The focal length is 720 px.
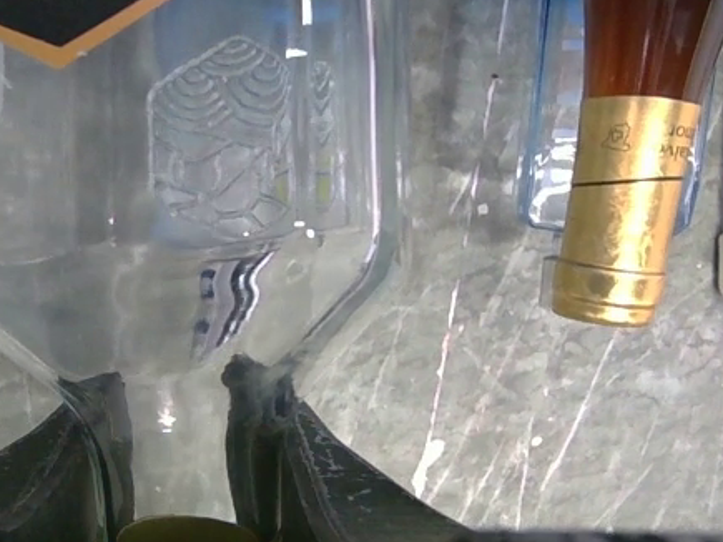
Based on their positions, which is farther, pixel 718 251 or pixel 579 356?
pixel 718 251

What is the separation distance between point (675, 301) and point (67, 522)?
18.66 inches

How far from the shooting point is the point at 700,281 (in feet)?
1.683

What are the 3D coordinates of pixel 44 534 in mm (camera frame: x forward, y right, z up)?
(74, -35, -30)

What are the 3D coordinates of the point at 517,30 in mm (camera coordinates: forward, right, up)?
(380, 74, 118)

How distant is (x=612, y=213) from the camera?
0.213m

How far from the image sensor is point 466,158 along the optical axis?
0.370m

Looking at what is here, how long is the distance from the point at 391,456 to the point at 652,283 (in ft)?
0.601

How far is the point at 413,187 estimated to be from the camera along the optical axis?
35.1cm

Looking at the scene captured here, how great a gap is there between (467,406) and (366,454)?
6.8 centimetres

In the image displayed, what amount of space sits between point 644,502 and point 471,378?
0.197m

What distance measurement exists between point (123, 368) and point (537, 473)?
0.364m

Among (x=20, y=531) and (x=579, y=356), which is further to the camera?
(x=579, y=356)

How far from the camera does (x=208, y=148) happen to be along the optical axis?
0.378 ft

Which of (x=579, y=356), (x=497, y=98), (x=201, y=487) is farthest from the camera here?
(x=579, y=356)

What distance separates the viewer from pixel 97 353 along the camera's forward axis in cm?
11.2

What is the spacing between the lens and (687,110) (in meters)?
0.208

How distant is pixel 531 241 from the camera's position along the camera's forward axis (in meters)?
0.406

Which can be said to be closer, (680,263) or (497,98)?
(497,98)

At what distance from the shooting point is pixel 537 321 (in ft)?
1.372

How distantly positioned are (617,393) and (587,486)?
0.060 m

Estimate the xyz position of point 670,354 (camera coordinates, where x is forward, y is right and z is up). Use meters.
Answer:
(0.503, 0.195, -0.055)

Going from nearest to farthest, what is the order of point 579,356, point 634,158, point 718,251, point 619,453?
point 634,158 < point 579,356 < point 619,453 < point 718,251
